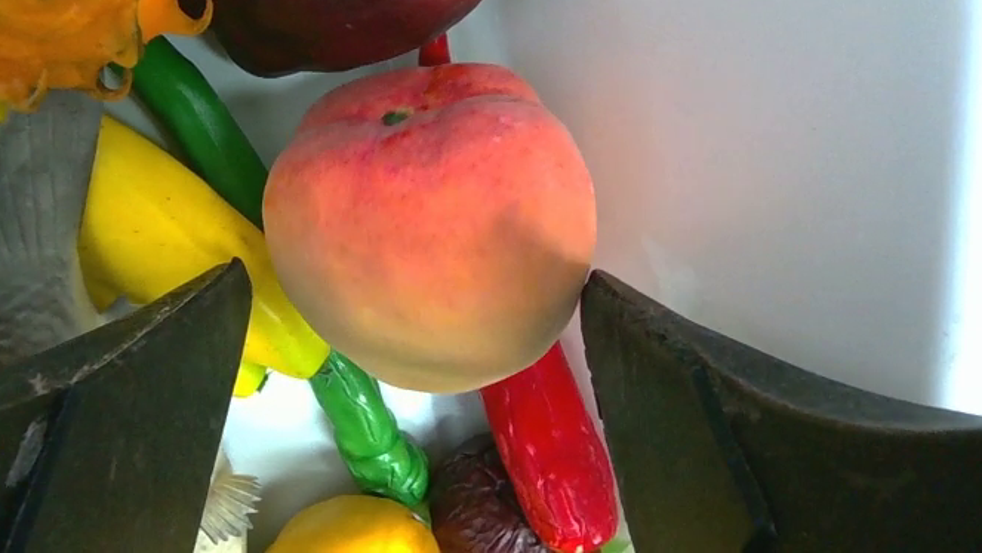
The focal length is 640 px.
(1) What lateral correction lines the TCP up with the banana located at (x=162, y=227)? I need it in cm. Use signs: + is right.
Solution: -5.5
